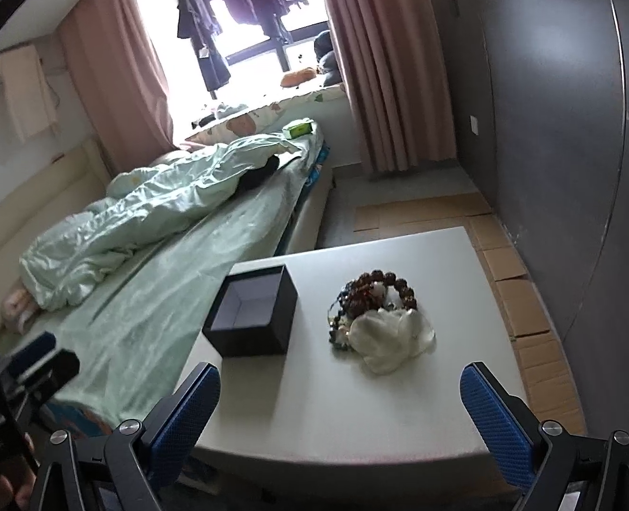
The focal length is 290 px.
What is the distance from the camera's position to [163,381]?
37.2cm

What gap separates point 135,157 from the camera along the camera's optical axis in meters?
1.930

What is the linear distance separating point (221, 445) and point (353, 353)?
0.190 meters

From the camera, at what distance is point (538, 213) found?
0.705 meters

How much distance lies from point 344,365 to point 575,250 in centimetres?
65.2

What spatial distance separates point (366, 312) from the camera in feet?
1.119

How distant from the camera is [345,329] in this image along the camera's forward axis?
0.350 metres

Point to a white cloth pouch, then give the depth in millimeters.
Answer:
(391,336), 303 millimeters

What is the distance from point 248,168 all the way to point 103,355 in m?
0.700

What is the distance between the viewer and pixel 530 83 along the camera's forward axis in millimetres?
546

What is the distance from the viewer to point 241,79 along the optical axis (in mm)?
2418

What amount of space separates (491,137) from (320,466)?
4.160 feet

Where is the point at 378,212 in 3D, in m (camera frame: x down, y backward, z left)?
(-0.221, -1.456, -0.321)

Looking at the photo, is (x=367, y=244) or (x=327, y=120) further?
(x=327, y=120)

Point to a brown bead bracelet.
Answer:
[380,288]

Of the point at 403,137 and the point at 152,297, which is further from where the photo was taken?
the point at 403,137

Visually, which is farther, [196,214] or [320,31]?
[320,31]

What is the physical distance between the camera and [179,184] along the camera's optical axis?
1.244 metres

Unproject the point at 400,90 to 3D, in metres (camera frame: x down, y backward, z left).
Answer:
(-0.925, -1.393, -0.452)
